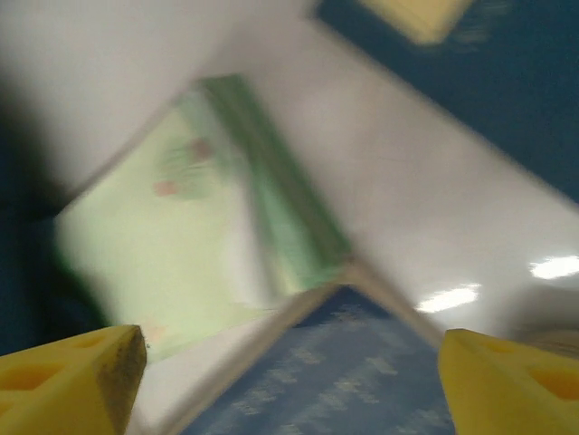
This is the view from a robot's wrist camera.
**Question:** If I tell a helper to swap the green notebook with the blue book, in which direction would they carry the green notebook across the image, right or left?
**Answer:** right

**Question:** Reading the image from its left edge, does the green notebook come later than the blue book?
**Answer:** no

